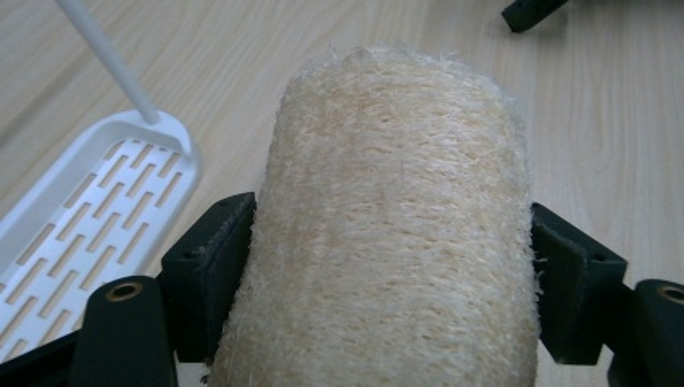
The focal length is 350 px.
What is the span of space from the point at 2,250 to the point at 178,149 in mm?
89

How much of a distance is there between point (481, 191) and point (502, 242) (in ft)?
0.035

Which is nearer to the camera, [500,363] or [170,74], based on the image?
[500,363]

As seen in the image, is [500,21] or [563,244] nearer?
[563,244]

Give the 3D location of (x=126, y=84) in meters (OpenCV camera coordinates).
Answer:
(-0.101, -0.051, 0.163)

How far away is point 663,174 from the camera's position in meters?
0.193

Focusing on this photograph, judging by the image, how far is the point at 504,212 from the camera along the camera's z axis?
0.070m

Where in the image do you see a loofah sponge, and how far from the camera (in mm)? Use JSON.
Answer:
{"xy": [396, 234], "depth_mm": 61}

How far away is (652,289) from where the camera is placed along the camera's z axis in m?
0.064

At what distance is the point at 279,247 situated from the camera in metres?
0.068

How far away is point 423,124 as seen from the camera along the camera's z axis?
0.228 feet

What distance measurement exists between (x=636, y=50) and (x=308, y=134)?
0.925 ft

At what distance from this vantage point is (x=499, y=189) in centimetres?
7.0

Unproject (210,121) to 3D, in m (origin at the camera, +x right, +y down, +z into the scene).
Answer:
(-0.079, -0.043, 0.209)

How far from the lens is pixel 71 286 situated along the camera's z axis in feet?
0.526

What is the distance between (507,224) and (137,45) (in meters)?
0.268

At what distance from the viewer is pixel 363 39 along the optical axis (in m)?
0.246

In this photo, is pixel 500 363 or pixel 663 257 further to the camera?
pixel 663 257
